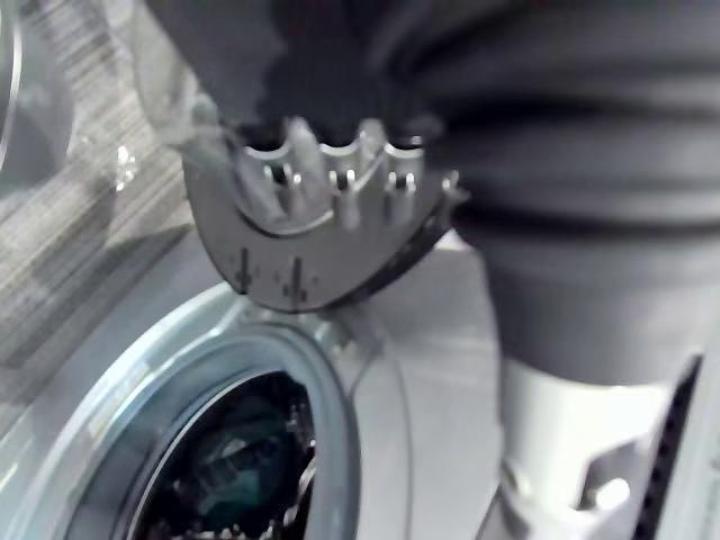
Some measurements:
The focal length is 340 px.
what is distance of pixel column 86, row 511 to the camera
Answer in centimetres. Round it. 34 centimetres, roughly.
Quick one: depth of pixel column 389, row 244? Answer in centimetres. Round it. The depth is 23 centimetres.
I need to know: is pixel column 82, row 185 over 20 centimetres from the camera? Yep.
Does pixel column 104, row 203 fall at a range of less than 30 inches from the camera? Yep.
